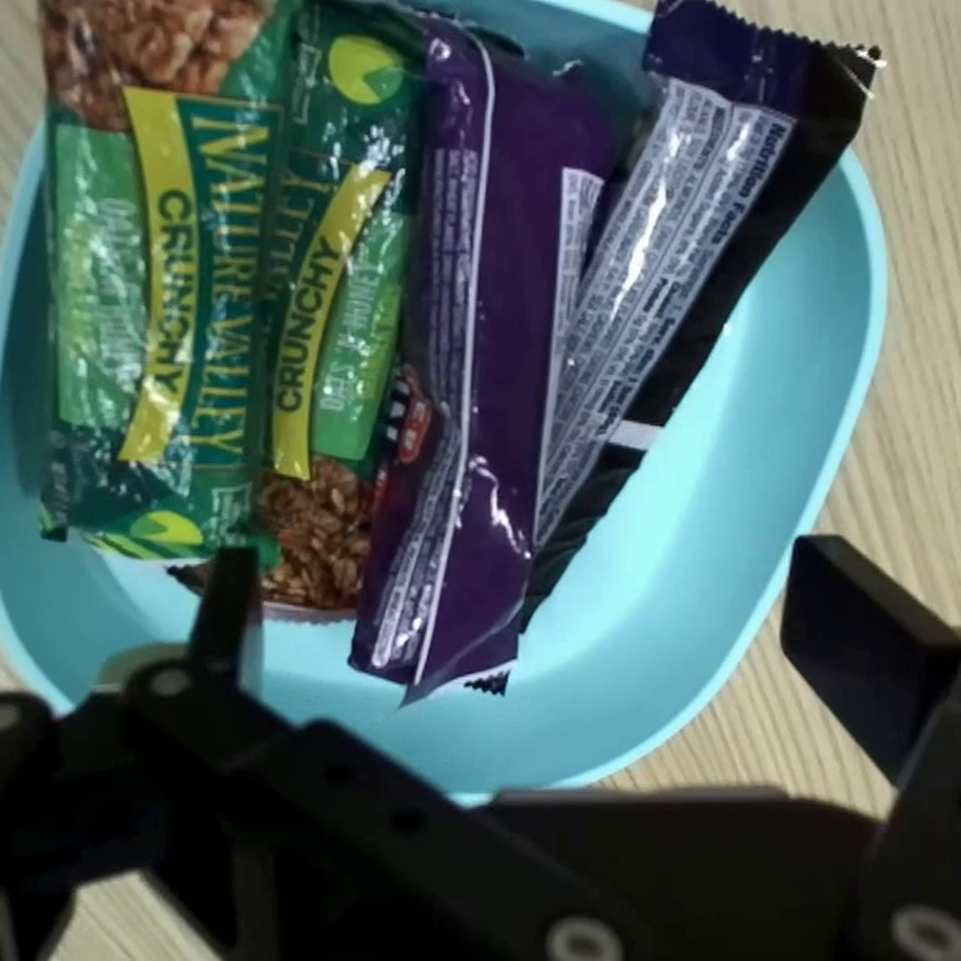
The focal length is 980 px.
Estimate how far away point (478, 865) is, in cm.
7.8
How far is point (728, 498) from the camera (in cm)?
25.5
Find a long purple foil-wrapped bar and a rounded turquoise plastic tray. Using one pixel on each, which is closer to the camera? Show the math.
Long purple foil-wrapped bar: at (519, 138), depth ≈ 18.3 cm
Rounded turquoise plastic tray: at (656, 609), depth ≈ 26.7 cm
Compare the depths: 18.3 < 26.7
Answer: long purple foil-wrapped bar
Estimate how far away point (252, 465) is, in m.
0.193
